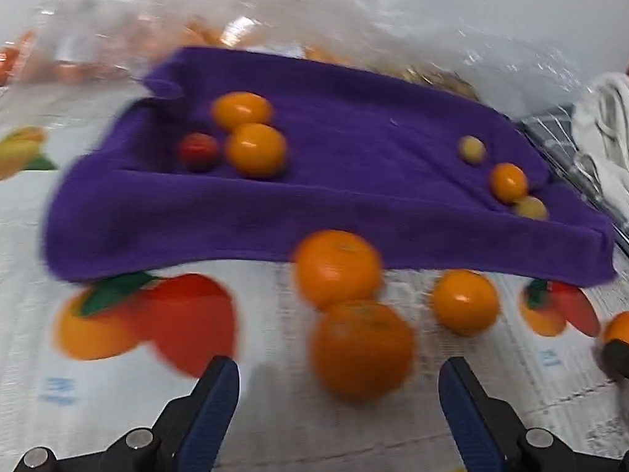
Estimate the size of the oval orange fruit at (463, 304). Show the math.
Actual size ≈ 3.1 cm
Edges: (450, 330), (480, 274)
Size in pixels = √((480 - 450)² + (330 - 274)²) = 64 px
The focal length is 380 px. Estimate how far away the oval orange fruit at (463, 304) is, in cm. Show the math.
Depth = focal length × actual size / size in pixels = 380 × 3.1 / 64 = 18.4 cm
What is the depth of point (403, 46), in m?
0.369
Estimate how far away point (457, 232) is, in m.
0.203
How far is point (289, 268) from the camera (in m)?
0.186
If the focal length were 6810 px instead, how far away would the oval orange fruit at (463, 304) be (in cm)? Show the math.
Depth = focal length × actual size / size in pixels = 6810 × 3.1 / 64 = 329.9 cm
